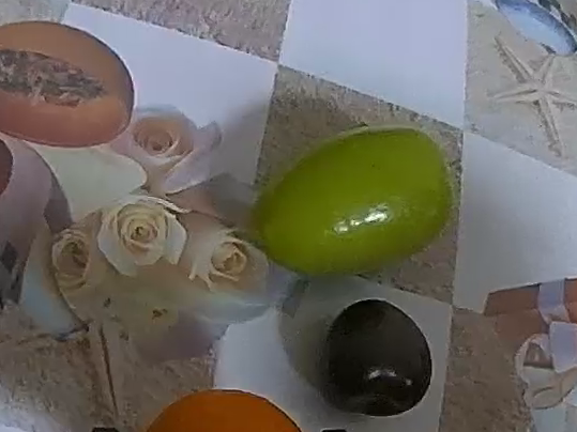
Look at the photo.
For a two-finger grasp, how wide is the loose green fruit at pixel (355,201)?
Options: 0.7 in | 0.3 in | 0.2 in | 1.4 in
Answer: 1.4 in
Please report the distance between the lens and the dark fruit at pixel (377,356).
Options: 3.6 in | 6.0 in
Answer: 6.0 in
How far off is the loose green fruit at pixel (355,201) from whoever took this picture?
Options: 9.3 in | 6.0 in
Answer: 6.0 in
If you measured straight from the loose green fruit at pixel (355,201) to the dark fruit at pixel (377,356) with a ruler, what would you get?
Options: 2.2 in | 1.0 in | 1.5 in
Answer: 1.5 in
